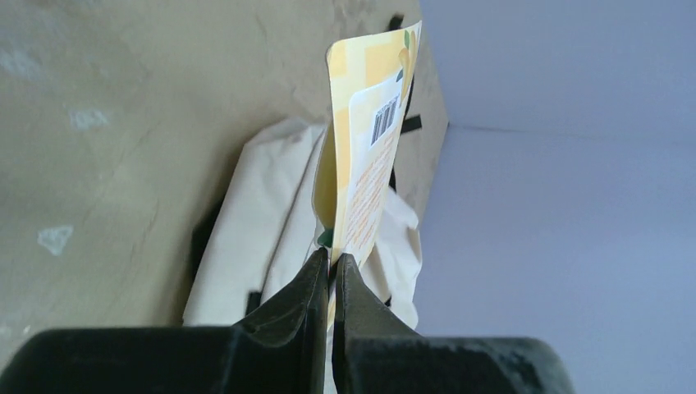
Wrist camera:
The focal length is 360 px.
Relative to the camera, the yellow card at 373,148 sits at a depth of 0.139 m.
Taking the spot at pixel 217,375 as the reference, the spot at pixel 188,221 is farther away by 0.246 m.
For the spot at pixel 619,213 versus the spot at pixel 400,275, the deeper object is the spot at pixel 619,213.
The distance from the camera to the spot at pixel 449,245 is 0.924 m.
In the real scene, the yellow card at 373,148 and the spot at pixel 619,213 are separated by 0.908 m, point to point.
